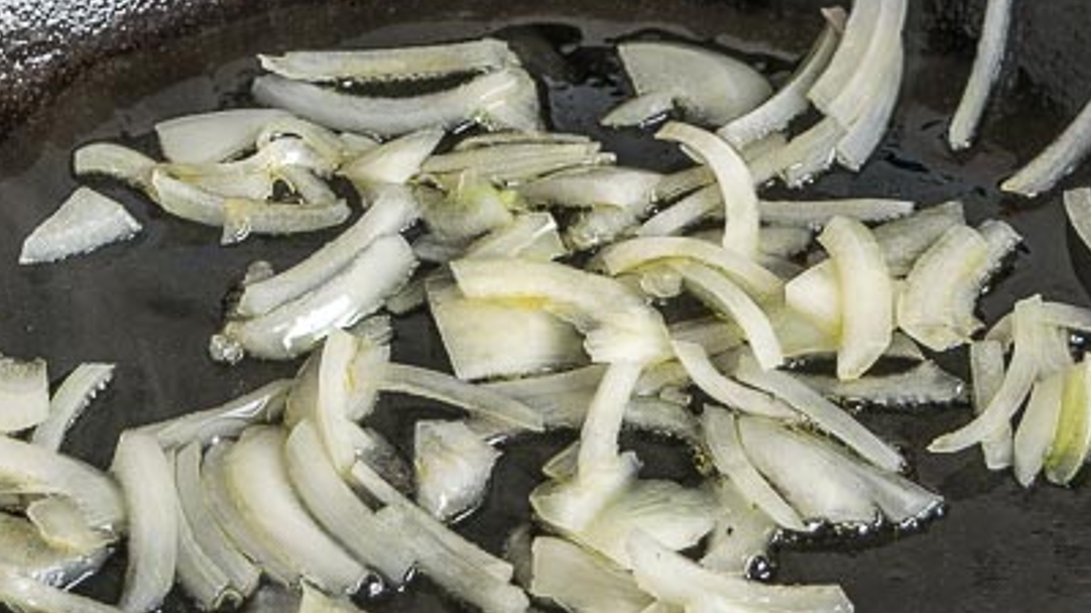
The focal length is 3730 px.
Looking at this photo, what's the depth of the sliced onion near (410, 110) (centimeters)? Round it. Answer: 69
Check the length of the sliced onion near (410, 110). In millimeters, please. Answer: 53
